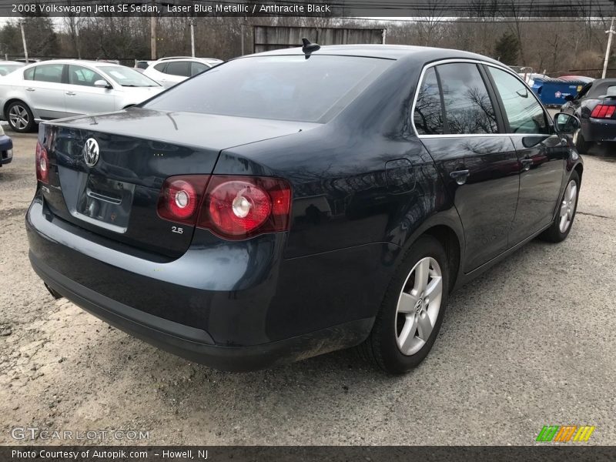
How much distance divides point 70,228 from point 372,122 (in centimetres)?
143

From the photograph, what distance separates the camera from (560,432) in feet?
7.25

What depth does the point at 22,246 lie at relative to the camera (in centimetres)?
426

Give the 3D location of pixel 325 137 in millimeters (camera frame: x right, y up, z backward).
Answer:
(71, 381, -2055)

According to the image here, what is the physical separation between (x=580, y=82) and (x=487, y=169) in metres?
26.8

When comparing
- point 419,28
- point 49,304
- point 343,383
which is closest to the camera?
point 343,383

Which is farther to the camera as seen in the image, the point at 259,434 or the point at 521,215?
the point at 521,215

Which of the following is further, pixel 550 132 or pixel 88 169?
pixel 550 132

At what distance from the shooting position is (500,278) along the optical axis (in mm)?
3895

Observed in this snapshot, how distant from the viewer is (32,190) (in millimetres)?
6137

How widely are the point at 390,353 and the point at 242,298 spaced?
0.96 metres

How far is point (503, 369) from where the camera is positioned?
8.73ft

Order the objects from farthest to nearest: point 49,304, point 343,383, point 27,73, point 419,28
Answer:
point 419,28, point 27,73, point 49,304, point 343,383

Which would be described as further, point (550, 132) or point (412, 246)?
point (550, 132)

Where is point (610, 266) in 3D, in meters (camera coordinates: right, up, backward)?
(2.51, -0.30, -4.18)

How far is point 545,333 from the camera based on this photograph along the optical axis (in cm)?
307

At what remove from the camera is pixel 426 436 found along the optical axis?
215cm

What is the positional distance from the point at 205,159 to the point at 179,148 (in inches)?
5.2

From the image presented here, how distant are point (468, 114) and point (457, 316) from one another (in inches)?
50.2

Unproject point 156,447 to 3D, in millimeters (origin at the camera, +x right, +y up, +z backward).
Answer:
(-621, -890, -2070)

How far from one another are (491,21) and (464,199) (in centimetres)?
5352

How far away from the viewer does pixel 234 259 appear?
5.79 feet

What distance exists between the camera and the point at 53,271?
2.30 meters
